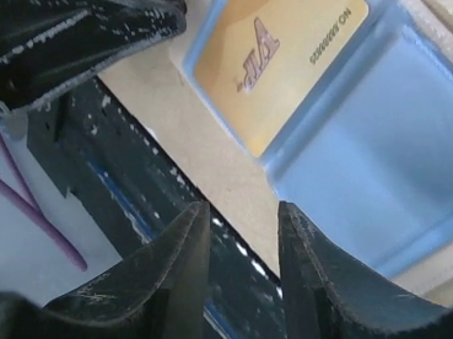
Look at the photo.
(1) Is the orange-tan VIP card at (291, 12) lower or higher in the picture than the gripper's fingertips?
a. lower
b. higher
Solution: b.
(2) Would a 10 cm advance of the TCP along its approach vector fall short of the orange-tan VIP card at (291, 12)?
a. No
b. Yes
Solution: a.
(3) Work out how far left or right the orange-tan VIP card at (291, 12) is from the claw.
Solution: Right 18 mm
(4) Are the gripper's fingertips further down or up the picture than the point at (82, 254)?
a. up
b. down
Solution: a.
